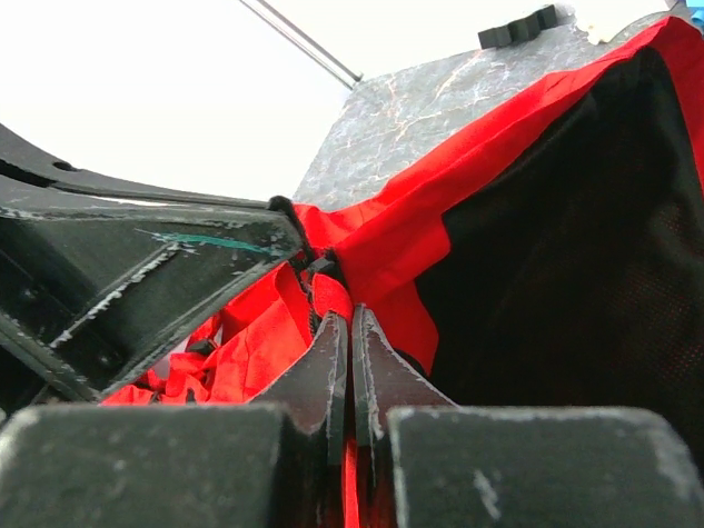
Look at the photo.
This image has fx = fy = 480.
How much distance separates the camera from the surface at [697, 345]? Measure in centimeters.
It's 22.6 centimeters away.
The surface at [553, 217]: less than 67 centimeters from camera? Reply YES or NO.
YES
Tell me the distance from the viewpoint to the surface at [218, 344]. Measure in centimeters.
Somewhere near 64.3 centimeters.
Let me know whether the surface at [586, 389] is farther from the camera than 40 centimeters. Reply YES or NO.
NO
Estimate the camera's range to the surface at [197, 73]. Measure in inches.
About 30.1 inches.
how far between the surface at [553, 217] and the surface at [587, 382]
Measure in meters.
About 0.111 meters, straight-line.
